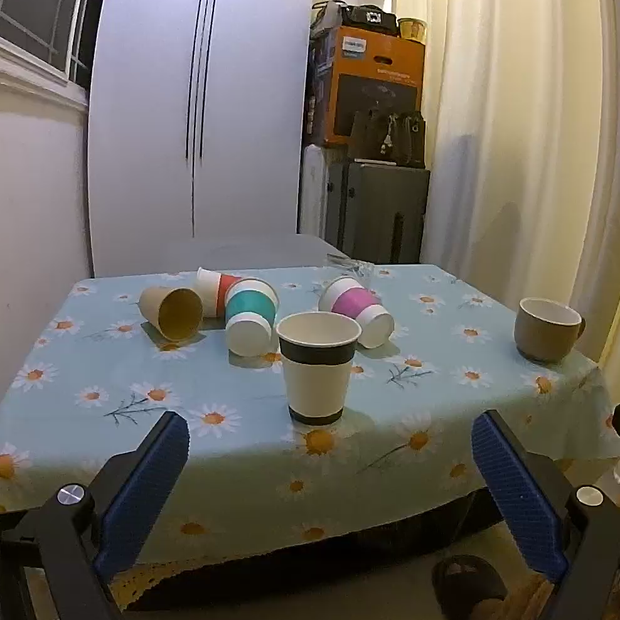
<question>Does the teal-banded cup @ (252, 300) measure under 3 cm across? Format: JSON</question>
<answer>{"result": false}</answer>
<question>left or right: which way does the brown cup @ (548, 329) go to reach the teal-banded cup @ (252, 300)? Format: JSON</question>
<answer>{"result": "left"}</answer>
